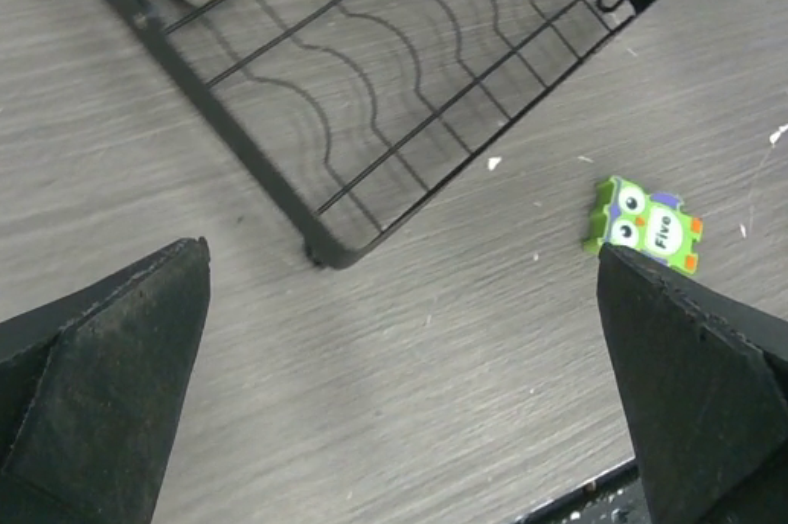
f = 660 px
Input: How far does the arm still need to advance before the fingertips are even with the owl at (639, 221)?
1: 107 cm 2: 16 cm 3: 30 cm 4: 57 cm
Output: 2
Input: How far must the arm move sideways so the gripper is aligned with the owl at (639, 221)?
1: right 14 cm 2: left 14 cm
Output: 1
